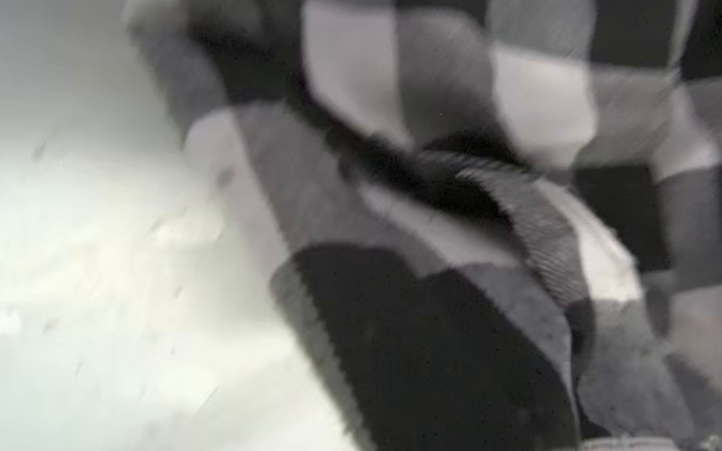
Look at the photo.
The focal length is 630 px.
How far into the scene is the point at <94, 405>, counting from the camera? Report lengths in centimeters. 19.7 cm.
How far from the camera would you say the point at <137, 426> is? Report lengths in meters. 0.204 m.
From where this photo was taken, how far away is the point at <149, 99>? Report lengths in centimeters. 17.1 cm.
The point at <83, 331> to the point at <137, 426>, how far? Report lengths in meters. 0.033 m.
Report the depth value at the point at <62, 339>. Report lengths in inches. 7.3 in.
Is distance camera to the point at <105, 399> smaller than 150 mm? No.
